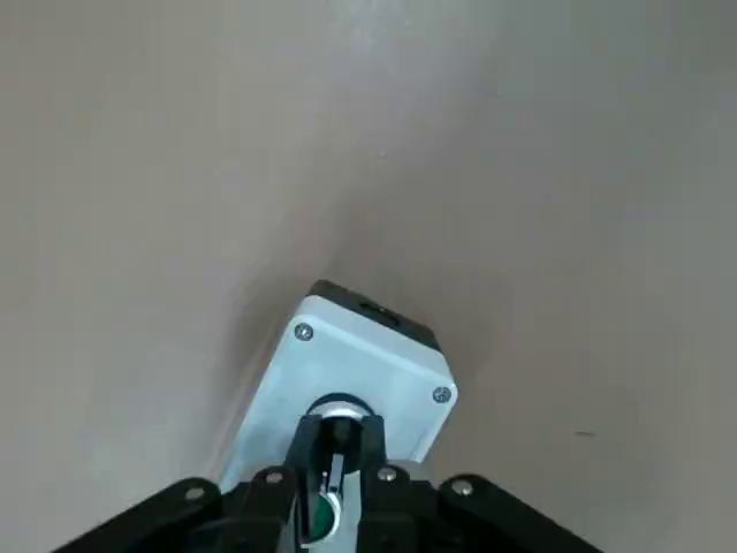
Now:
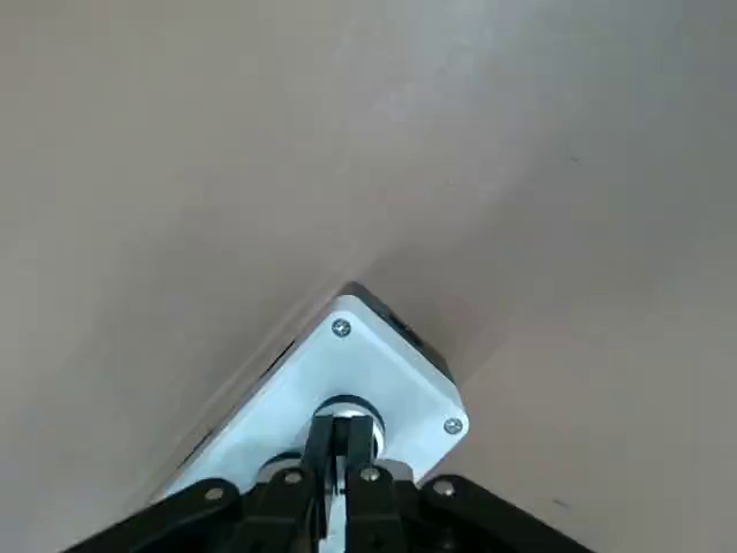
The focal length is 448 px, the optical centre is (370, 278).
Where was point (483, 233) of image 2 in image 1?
[432, 196]
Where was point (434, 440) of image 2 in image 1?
[426, 413]
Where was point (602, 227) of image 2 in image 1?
[549, 156]
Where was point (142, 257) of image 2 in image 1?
[113, 314]
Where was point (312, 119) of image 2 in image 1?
[232, 133]
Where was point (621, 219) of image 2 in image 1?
[565, 142]
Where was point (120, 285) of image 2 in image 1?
[101, 346]
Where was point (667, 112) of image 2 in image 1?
[580, 21]
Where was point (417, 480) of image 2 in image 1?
[424, 457]
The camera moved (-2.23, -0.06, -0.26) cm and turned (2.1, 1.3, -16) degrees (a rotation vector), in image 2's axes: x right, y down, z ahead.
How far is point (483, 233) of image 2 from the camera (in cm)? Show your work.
Same point in image 1: (432, 196)
Lens distortion: small
With the camera's turn undone = (432, 196) rotated by (-2.1, -1.3, 16) degrees = (439, 232)
Parallax in x = 439 − 483 = -44 px
Pixels from centre = 439 − 370 = 69 px
Depth = (focal length × move right − pixels from centre × move ahead) ÷ parallax = (448 × (-2.23) − 69 × (-0.26)) ÷ (-44) = (-999.04 − (-17.94)) ÷ (-44) = -981.1 ÷ (-44) = 22.3 cm
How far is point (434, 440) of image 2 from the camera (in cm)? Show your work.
Same point in image 1: (426, 413)
Lens distortion: small
With the camera's turn undone = (426, 413) rotated by (-2.1, -1.3, 16) degrees = (374, 440)
Parallax in x = 374 − 434 = -60 px
Pixels from centre = 374 − 370 = 4 px
Depth = (focal length × move right − pixels from centre × move ahead) ÷ parallax = (448 × (-2.23) − 4 × (-0.26)) ÷ (-60) = (-999.04 − (-1.04)) ÷ (-60) = -998 ÷ (-60) = 16.6 cm
